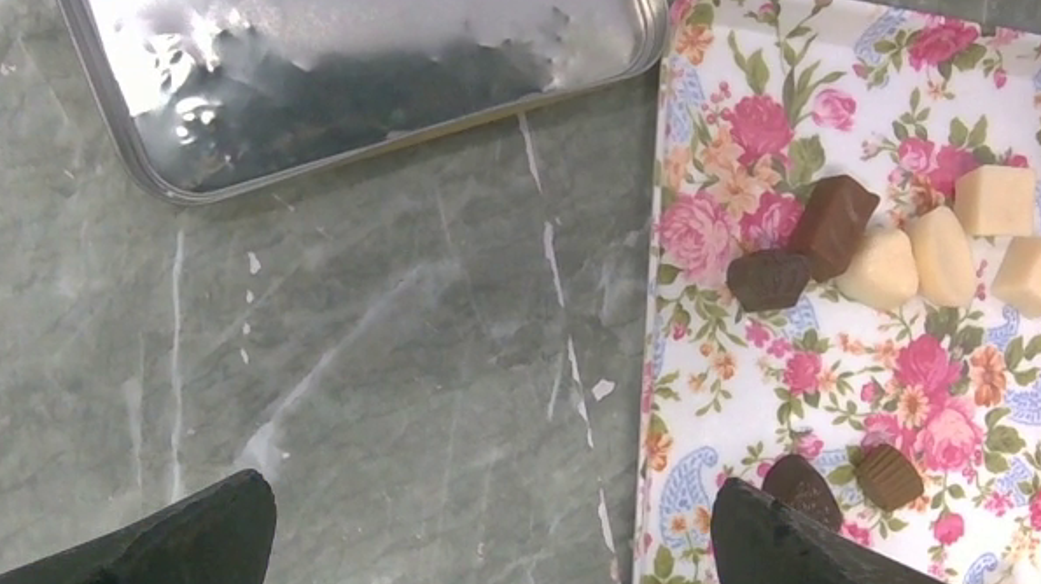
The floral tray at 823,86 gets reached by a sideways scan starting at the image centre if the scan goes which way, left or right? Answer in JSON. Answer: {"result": "right"}
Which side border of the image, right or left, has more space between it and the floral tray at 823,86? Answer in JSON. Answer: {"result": "left"}
